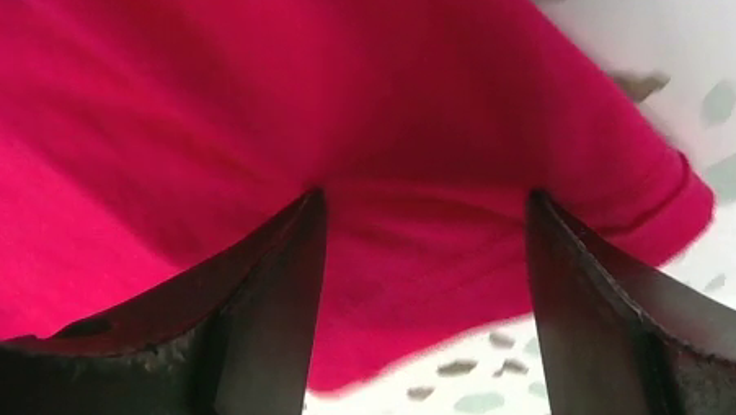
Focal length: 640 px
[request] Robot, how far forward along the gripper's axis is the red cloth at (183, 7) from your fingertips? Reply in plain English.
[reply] Only counting the approach direction, the red cloth at (183, 7) is forward of the fingertip plane by 1.5 cm.
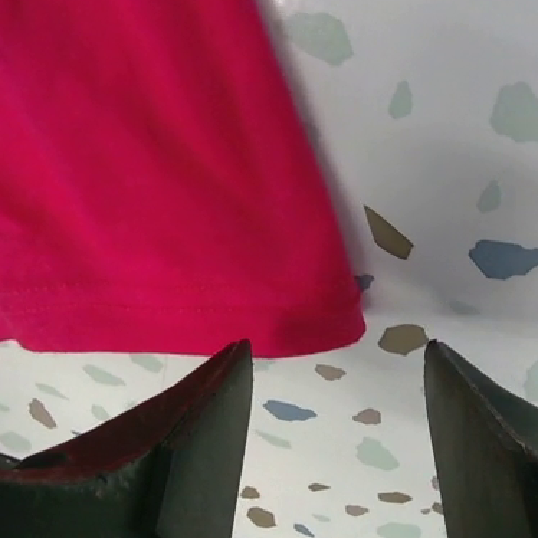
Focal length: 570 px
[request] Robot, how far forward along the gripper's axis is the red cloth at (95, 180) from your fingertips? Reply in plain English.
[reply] Only counting the approach direction, the red cloth at (95, 180) is forward of the fingertip plane by 3.4 cm.
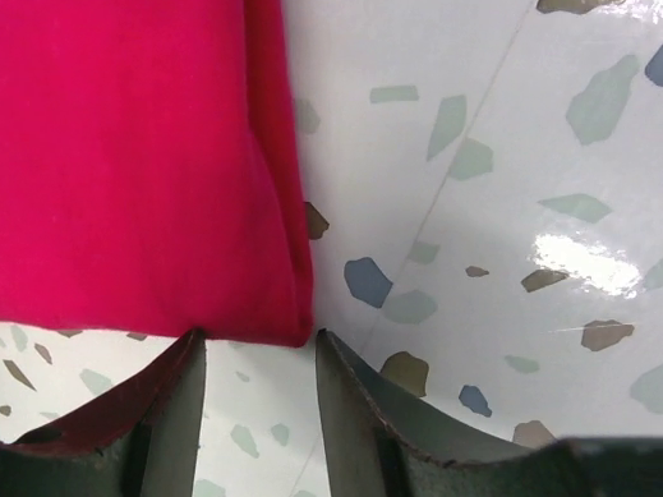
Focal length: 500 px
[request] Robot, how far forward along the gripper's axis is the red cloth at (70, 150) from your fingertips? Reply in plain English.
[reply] Only counting the approach direction, the red cloth at (70, 150) is forward of the fingertip plane by 3.1 cm.
